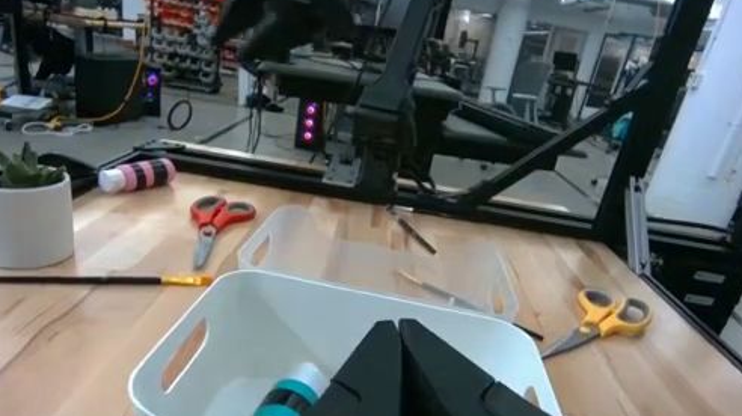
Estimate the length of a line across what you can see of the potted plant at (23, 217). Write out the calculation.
Physical span ≈ 9.9 cm
Endpoints: (16, 154), (30, 268)
Span in pixels = √((30 - 16)² + (268 - 154)²) = 115 px
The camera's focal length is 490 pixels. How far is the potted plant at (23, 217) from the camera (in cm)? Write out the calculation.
Depth = focal length · physical span / span in pixels = 490 · 9.9 / 115 = 42.2 cm
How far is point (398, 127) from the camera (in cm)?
68.9
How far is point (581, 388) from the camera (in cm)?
39.2
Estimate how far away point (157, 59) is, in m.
4.06
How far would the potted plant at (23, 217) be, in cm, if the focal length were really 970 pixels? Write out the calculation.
Depth = focal length · physical span / span in pixels = 970 · 9.9 / 115 = 83.5 cm
